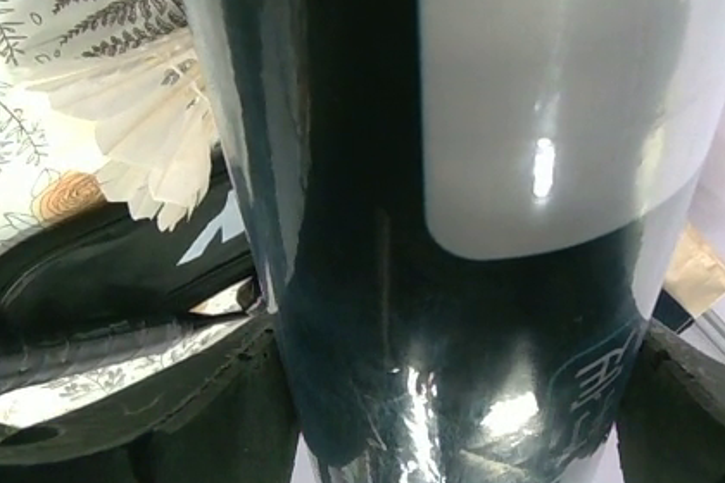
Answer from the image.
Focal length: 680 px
To be in line with the shuttlecock, the fingertips should slide 0.10 m left.
For the fingertips to be even with the shuttlecock, the arm must advance 0.08 m.
